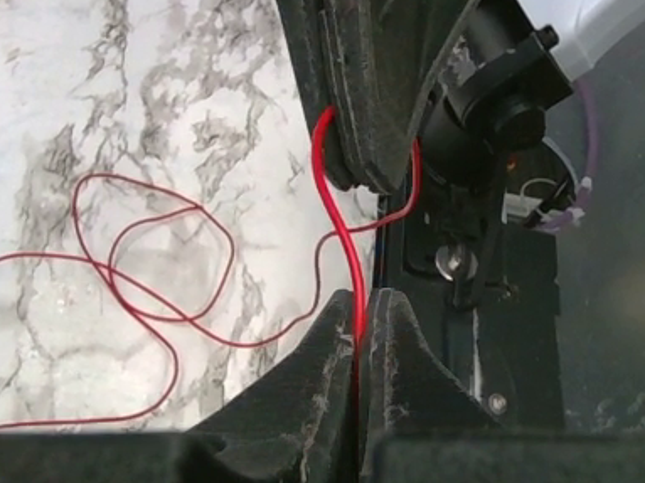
A string stretched from the point at (170, 26) to the point at (95, 26) would measure 2.1 in.
A string stretched from the point at (576, 460) to the point at (327, 276) would measure 17.3 in.
A string stretched from the point at (420, 24) to the point at (159, 34) would measure 16.1 in.
The distance from the camera to the point at (170, 26) is 21.6 in.
Of the point at (420, 24) and the point at (21, 17), the camera is farther from the point at (21, 17).
The camera is separated from the point at (95, 26) by 20.9 in.
Between the point at (576, 460) and the point at (327, 276), the one that lies farther from the camera is the point at (327, 276).
The estimated depth of the point at (159, 34) from the camera is 21.3 in.
